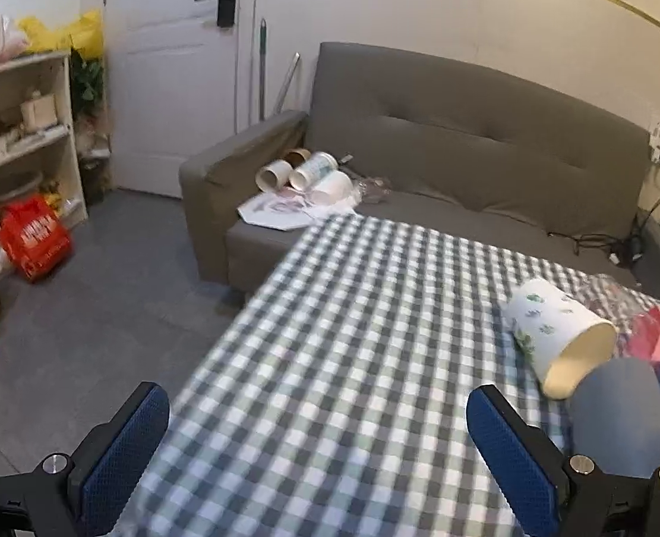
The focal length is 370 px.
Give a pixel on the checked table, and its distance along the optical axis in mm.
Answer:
(331, 352), 251 mm

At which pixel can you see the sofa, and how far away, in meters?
(450, 156), 1.045 meters

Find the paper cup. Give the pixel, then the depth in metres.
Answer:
[559, 337], 0.208 metres

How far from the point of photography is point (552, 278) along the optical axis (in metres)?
0.375

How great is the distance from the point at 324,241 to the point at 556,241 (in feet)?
2.915

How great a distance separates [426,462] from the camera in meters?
0.183

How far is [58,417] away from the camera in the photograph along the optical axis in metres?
0.644

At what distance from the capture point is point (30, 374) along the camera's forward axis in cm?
71.6

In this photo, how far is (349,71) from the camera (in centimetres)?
105.3

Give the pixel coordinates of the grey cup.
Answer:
(622,423)

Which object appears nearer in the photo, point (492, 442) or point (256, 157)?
point (492, 442)

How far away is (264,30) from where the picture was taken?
100.7 centimetres

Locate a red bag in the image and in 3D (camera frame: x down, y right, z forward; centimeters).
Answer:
(34, 239), at (-11.6, -104.3, 98.1)

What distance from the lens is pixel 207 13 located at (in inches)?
45.08

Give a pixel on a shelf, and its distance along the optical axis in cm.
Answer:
[30, 141], 105.6 cm

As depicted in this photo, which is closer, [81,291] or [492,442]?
[492,442]

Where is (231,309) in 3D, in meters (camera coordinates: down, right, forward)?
(0.120, -0.290, 1.046)

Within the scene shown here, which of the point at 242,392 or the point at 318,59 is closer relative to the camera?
the point at 242,392

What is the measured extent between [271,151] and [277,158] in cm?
4.2

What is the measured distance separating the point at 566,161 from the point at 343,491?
1.152m

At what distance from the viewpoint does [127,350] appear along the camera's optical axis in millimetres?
865

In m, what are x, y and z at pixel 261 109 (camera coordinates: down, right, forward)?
(-0.562, -0.235, 1.186)

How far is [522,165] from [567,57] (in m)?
0.435
